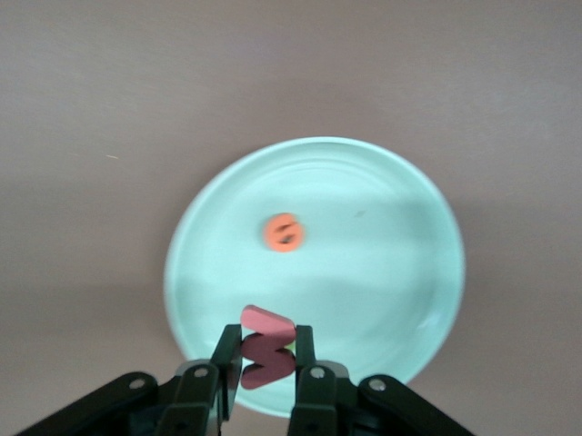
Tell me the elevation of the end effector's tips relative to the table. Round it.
0.09 m

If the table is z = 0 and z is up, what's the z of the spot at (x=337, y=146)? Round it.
0.02 m

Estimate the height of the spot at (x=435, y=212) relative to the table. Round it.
0.02 m

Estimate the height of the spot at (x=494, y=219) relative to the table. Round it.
0.00 m

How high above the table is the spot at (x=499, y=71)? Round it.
0.00 m

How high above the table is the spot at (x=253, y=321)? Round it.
0.10 m

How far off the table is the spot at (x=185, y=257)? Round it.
0.02 m

